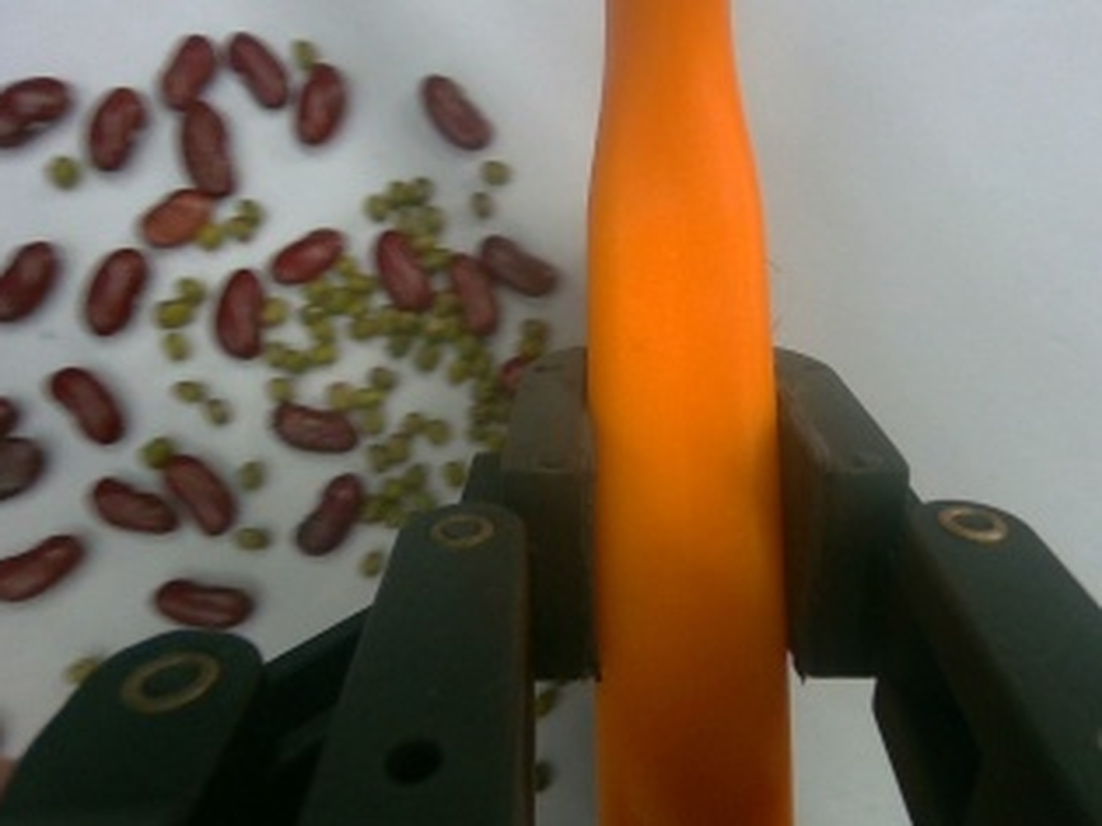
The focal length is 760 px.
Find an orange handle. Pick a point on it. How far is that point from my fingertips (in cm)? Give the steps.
Where the fingertips would meet: pixel (674, 463), depth ≈ 11.2 cm
Orange handle: pixel (690, 586), depth ≈ 8.2 cm
Forward = object depth − fingertip depth = 8.2 − 11.2 = -3.0 cm
Right of the fingertips ≈ -0.1 cm
Down from the fingertips ≈ 1.1 cm
Total distance = √(forward² + right² + down²) = √((-3.0)² + (-0.1)² + 1.1²) = 3.2 cm
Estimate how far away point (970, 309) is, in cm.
17.1
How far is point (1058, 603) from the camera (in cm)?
6.2
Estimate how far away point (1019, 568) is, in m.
0.07
